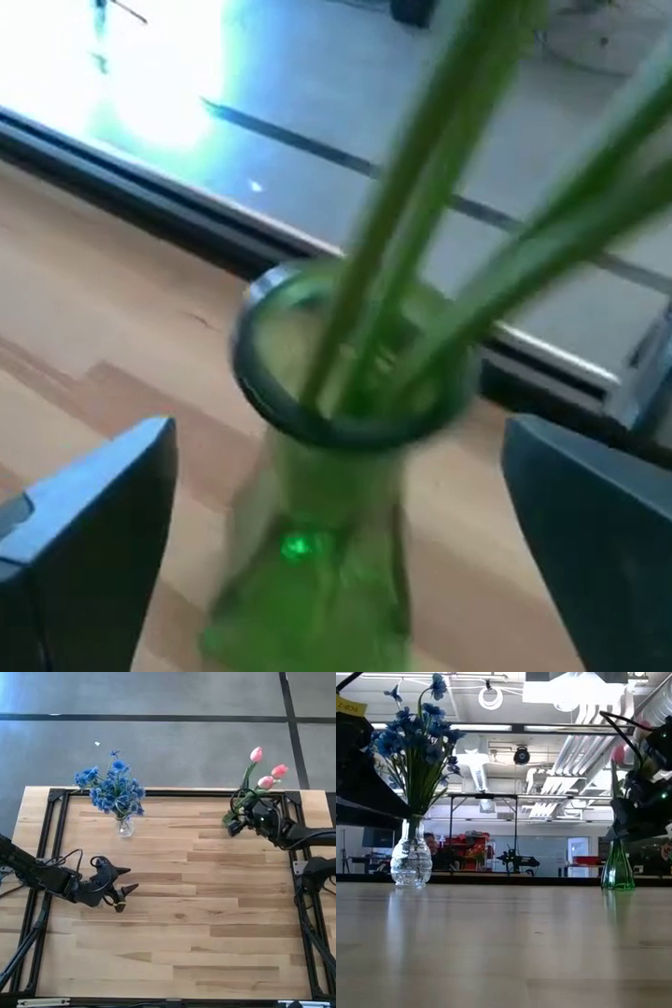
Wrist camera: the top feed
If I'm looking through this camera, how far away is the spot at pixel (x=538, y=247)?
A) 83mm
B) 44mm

A)

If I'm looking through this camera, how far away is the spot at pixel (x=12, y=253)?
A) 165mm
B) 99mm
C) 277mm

C)

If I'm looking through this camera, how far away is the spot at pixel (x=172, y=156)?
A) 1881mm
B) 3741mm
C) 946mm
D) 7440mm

A)

